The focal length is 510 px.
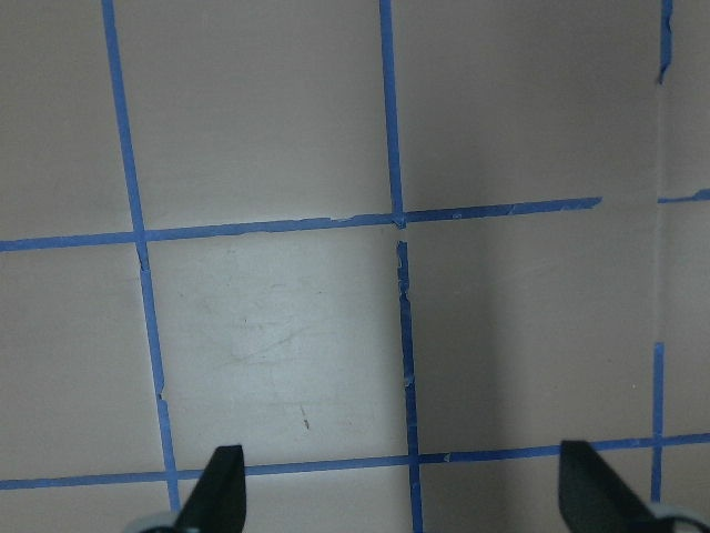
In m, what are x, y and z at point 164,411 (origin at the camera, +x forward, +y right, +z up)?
(0.500, -0.188, -0.139)

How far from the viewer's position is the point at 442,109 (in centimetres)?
45.7

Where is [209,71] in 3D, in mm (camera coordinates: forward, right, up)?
(451, -131, 173)

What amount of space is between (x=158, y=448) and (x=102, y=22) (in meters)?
0.395

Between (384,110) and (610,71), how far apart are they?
0.662 ft

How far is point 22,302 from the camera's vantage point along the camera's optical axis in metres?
0.483

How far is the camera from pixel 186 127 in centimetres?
45.8

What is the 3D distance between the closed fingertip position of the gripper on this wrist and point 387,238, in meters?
0.326

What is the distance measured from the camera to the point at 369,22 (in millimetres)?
445

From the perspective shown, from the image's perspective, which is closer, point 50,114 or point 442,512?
point 50,114

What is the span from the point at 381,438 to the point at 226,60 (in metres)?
0.378

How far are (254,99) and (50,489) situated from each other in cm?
43.2

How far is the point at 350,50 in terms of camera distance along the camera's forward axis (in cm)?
44.9

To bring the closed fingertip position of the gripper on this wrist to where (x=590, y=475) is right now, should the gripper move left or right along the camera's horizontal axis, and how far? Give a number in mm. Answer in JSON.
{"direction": "right", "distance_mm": 44}

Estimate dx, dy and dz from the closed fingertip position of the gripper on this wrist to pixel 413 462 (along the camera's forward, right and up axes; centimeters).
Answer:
(34.8, 4.2, -13.4)

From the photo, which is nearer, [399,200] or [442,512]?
[399,200]

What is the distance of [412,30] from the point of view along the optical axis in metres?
0.446

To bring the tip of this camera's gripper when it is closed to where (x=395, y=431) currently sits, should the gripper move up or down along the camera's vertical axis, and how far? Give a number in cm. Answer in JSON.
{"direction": "down", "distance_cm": 10.2}

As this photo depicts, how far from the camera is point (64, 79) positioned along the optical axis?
45.2cm

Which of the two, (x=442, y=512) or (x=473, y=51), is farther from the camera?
(x=442, y=512)

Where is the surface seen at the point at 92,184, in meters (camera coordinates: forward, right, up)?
(0.466, -0.241, 0.076)

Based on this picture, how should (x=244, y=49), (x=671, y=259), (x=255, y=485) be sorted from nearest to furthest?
1. (x=244, y=49)
2. (x=671, y=259)
3. (x=255, y=485)

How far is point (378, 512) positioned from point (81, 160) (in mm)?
439

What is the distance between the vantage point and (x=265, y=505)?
515mm

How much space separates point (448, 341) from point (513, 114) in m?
0.215

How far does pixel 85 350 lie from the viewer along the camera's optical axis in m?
0.490

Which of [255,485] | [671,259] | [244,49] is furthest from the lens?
[255,485]
